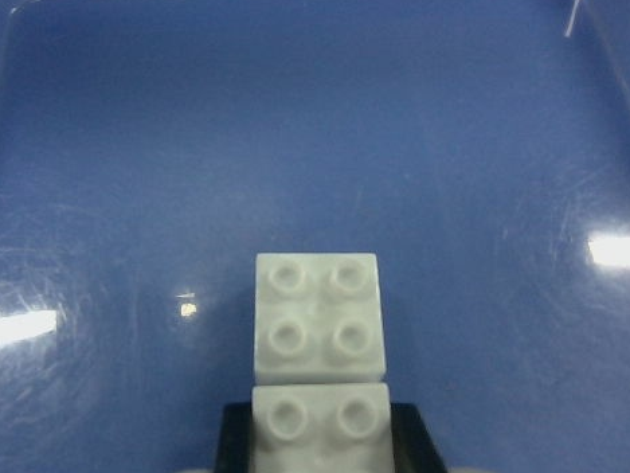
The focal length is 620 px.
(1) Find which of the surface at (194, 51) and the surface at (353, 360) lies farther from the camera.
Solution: The surface at (194, 51).
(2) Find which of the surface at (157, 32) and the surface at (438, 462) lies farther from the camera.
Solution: The surface at (157, 32).
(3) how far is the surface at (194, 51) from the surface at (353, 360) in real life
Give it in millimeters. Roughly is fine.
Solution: 130 mm.
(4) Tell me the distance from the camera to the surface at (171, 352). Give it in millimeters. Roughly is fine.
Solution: 171 mm.
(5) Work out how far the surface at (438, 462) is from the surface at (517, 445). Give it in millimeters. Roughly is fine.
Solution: 46 mm.
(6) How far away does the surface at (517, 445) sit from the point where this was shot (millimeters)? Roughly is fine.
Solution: 166 mm.
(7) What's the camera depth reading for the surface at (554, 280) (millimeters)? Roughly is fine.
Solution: 188 mm.
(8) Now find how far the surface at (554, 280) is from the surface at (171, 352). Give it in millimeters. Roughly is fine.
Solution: 112 mm.
